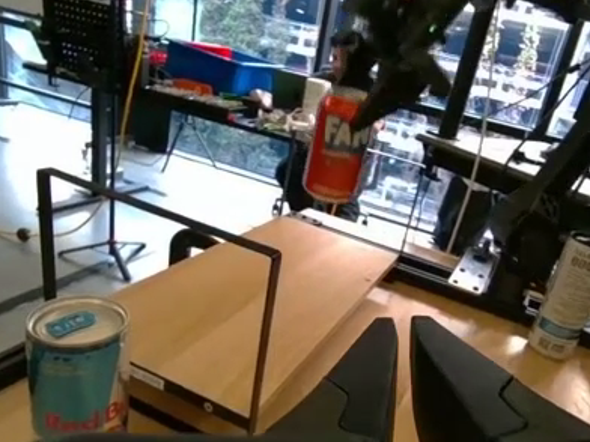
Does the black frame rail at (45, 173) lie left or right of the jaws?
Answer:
left
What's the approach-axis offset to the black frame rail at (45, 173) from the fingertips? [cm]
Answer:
25.2 centimetres
